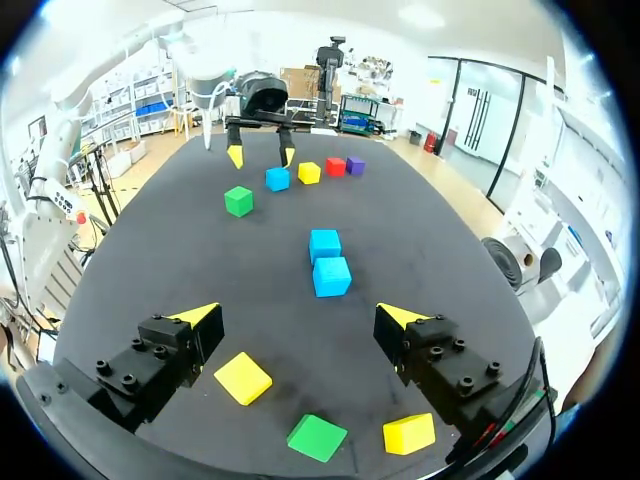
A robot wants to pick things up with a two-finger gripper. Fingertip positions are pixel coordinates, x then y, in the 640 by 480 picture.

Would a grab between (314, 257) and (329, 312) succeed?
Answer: No

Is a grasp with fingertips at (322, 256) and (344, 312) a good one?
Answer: No

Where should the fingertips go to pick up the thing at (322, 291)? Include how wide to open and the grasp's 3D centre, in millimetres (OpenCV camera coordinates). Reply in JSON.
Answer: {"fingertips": [[304, 284], [352, 280]], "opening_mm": 53, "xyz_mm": [24, 52, 216]}

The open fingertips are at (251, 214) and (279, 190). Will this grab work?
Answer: No

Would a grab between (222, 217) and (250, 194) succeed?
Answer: Yes

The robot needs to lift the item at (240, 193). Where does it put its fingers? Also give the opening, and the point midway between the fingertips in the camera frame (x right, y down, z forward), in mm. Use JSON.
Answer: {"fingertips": [[221, 210], [257, 201]], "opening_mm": 57, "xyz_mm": [-98, -39, 302]}

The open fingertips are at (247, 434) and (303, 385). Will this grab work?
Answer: No

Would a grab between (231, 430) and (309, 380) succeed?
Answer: No

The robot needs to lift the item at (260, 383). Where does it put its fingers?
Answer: [[225, 358], [271, 405]]

